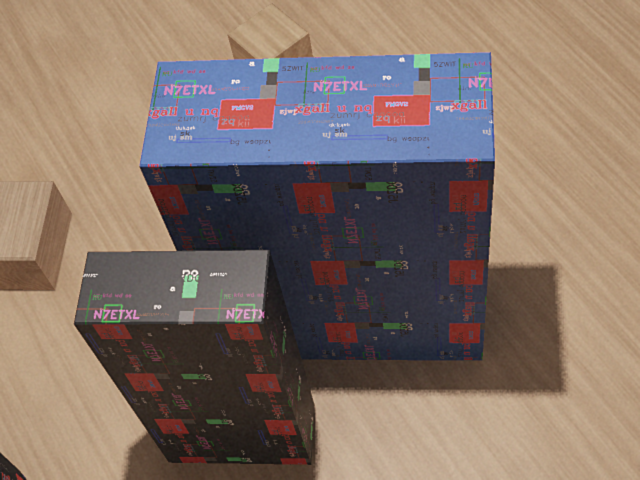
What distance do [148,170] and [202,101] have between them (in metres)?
0.041

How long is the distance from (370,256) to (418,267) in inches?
1.02

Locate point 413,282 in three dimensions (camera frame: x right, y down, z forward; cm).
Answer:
(4.8, 2.2, 53.3)

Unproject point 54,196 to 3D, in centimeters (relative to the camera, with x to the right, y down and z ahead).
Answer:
(-17.0, -2.8, 66.5)

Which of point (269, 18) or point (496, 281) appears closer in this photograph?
point (496, 281)

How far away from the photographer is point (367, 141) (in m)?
0.449

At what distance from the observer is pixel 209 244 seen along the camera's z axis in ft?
1.678

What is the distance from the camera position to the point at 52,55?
0.775m

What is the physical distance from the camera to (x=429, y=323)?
57.2 centimetres

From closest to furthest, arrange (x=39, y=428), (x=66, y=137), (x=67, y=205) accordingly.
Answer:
1. (x=39, y=428)
2. (x=67, y=205)
3. (x=66, y=137)

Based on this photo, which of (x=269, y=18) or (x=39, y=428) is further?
(x=269, y=18)

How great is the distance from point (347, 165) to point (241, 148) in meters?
0.048

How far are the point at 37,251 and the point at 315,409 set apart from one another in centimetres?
19.7

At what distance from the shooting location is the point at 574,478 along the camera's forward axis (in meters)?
0.569

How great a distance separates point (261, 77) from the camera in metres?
0.475

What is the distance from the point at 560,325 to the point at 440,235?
0.528 ft

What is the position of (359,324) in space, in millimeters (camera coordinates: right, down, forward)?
(22, 47, 578)

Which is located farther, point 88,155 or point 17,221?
point 88,155

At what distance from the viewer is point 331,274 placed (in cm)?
53.1

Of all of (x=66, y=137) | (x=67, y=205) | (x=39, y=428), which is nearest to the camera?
(x=39, y=428)

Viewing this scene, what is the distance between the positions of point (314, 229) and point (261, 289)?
60 millimetres

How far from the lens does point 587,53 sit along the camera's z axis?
0.722 meters

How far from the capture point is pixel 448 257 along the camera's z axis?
1.671ft
